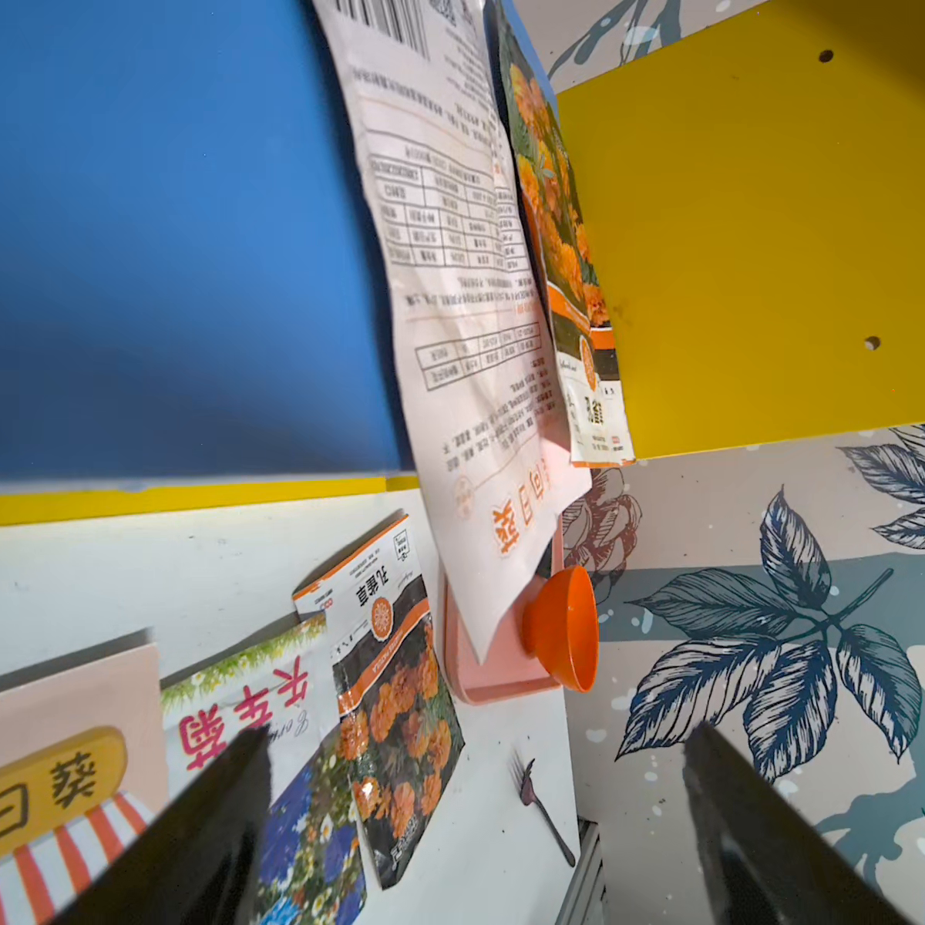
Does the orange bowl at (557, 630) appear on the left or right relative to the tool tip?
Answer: right
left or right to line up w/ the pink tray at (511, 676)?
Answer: right
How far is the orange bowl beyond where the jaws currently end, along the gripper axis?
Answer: approximately 29.8 centimetres
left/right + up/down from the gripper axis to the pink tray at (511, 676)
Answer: right by 3.0 centimetres and down by 30.3 centimetres
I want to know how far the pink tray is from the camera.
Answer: approximately 48.2 centimetres
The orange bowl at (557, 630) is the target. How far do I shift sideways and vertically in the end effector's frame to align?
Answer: right by 7.3 centimetres and down by 26.8 centimetres
